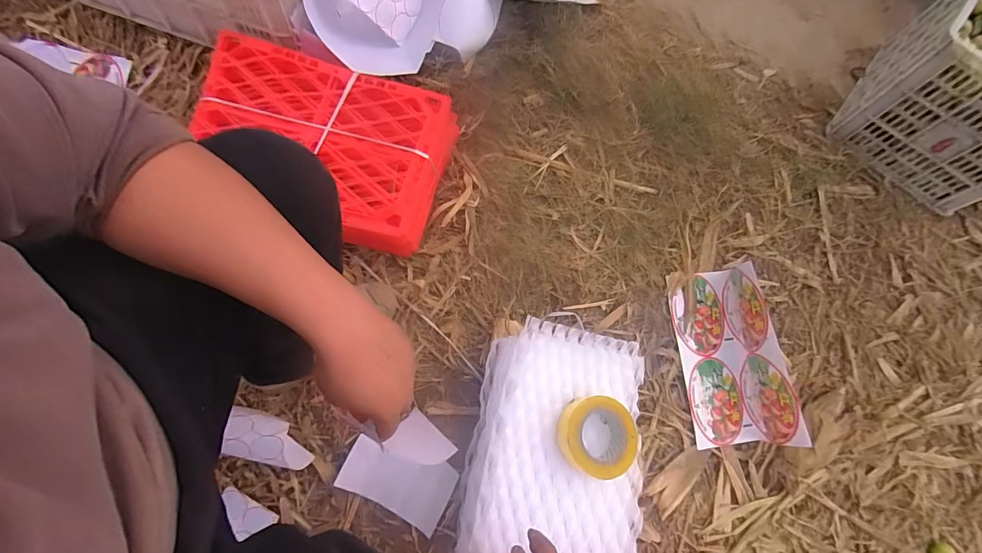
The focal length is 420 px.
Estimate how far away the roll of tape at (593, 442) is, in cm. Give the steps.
Edge pixels: (599, 395), (599, 479)
Actual size ≈ 13.9 cm
Size in pixels = 479 - 395 = 84 px
Depth = focal length * actual size / size in pixels = 420 * 13.9 / 84 = 69.5 cm
